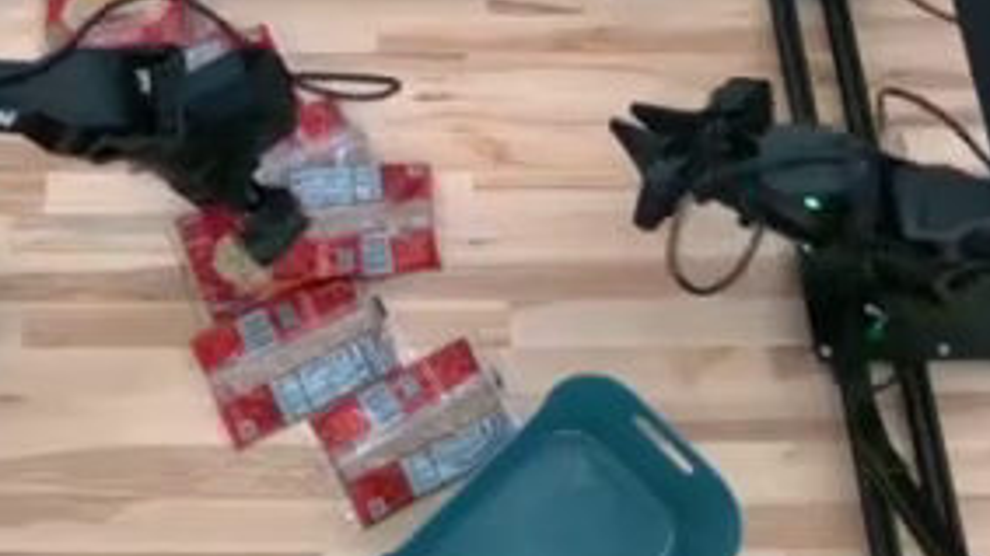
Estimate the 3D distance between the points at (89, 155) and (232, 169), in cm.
14.4
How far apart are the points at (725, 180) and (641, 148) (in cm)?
7.7
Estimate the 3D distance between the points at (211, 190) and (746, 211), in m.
0.433
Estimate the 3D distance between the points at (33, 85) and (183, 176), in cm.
15.7
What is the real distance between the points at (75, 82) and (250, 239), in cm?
20.1
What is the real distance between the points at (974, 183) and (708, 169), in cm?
19.2
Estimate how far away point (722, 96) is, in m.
0.883
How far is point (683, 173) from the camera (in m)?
0.887
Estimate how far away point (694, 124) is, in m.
0.971
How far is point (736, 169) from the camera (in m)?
0.901
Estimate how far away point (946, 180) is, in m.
0.832
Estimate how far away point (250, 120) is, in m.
0.812
